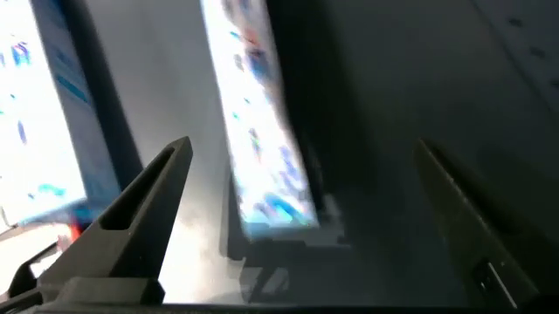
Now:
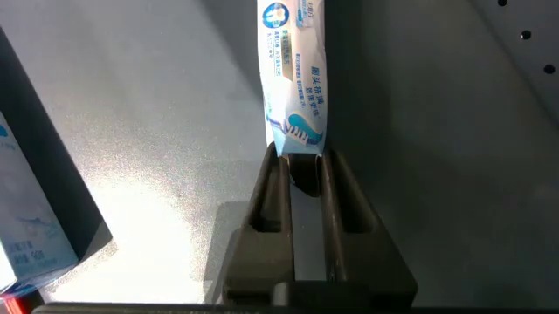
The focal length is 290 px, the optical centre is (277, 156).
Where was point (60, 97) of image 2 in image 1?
[129, 82]
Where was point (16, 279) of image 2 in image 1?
[86, 197]
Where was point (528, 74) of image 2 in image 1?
[540, 92]
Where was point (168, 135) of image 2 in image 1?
[204, 118]
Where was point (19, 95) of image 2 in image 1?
[102, 78]
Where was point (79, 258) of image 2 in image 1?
hidden
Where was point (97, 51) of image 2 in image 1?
[160, 50]
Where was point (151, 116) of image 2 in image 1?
[194, 102]
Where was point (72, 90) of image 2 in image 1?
[138, 77]
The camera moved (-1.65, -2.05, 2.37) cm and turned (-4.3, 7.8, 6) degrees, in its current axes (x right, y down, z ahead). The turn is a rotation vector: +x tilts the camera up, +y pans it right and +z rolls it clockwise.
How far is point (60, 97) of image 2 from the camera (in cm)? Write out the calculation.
Same point in image 1: (129, 82)
Lens distortion: small
Corrected for the turn = (129, 82) rotated by (4.3, -7.8, -6) degrees = (62, 71)
Parallax in y = 71 - 97 = -26 px
Pixels from centre = 71 - 156 = -85 px
Depth = (focal length * move down - pixels from centre * move ahead) / parallax = (290 * (-2.05) - (-85) * 2.37) / (-26) = (-594.5 - (-201.45)) / (-26) = -393.05 / (-26) = 15.1 cm
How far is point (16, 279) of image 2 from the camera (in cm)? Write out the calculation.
Same point in image 1: (86, 197)
Lens distortion: small
Corrected for the turn = (86, 197) rotated by (4.3, -7.8, -6) degrees = (31, 202)
Parallax in y = 202 - 279 = -77 px
Pixels from centre = 202 - 156 = 46 px
Depth = (focal length * move down - pixels from centre * move ahead) / parallax = (290 * (-2.05) - 46 * 2.37) / (-77) = (-594.5 - 109.02) / (-77) = -703.52 / (-77) = 9.1 cm
